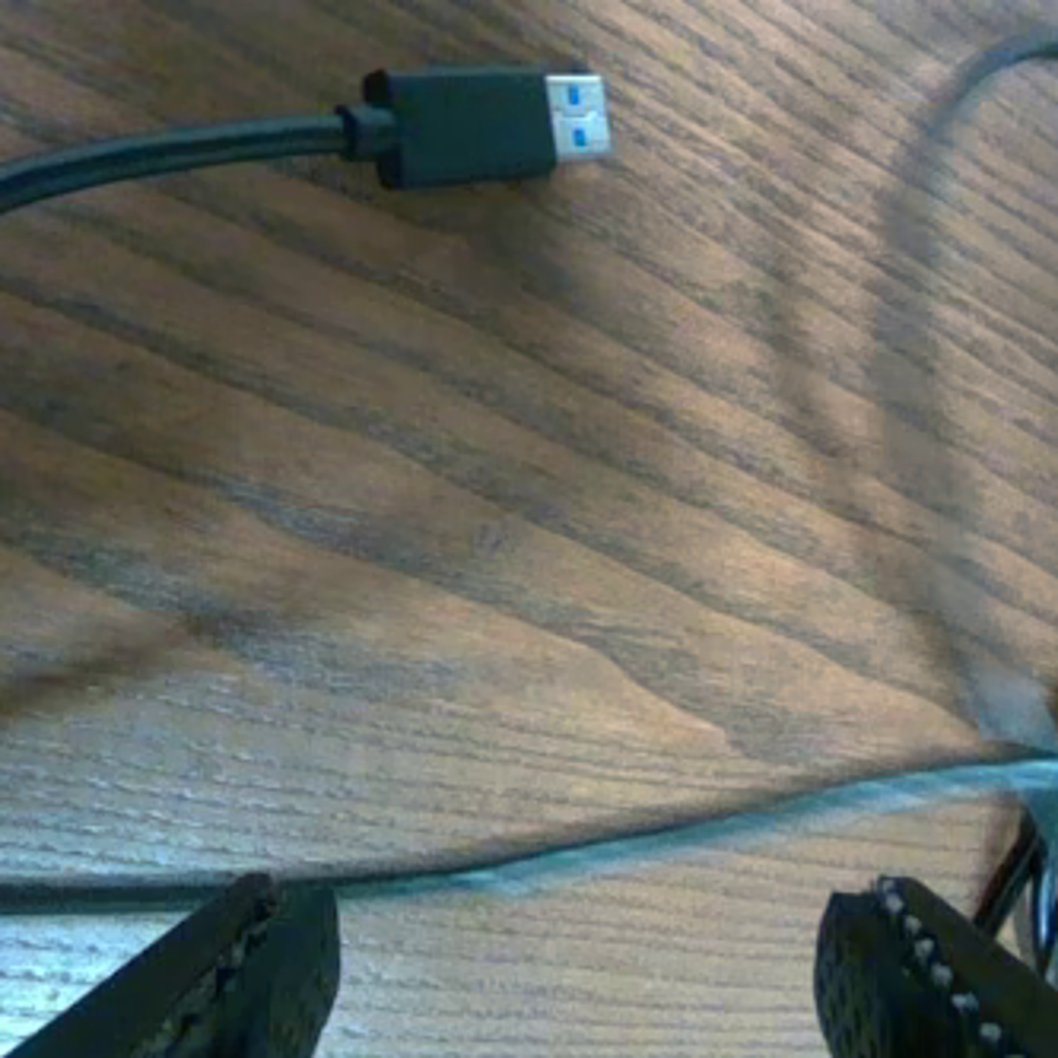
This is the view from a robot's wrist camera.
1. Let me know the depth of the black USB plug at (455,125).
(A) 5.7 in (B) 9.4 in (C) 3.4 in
A
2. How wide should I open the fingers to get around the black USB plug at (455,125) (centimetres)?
1.5 cm.
